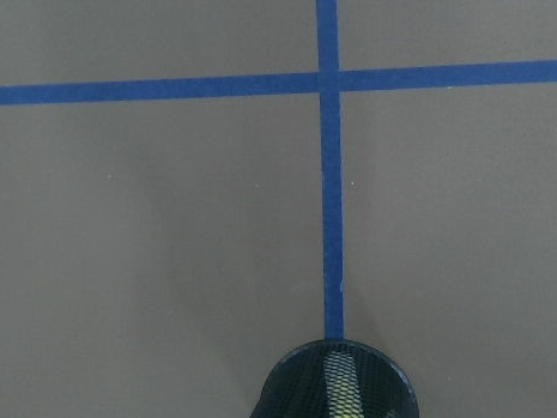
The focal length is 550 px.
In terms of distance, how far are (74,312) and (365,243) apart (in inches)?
6.46

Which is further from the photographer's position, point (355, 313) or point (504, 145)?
point (355, 313)

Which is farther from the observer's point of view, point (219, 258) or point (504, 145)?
point (219, 258)

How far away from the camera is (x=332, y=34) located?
0.27 meters

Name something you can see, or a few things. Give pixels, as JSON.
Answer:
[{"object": "cup", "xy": [332, 401]}]

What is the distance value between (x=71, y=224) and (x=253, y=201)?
10.2 centimetres

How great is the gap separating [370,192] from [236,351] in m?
0.11

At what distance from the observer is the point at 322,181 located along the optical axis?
10.86 inches

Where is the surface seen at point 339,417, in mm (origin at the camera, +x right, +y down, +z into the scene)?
(24, 82, 217)

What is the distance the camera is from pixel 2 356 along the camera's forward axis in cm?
32.4

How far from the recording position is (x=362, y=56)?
0.27 meters

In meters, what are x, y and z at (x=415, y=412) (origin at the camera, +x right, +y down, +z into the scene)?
(0.068, 0.101, 0.270)

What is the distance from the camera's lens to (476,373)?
10.63 inches

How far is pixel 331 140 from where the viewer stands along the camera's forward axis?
0.27 meters

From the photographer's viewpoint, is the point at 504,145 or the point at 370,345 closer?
the point at 504,145

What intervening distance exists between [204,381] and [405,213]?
0.14 metres

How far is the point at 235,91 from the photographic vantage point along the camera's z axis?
28.0 cm

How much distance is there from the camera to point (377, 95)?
0.27m
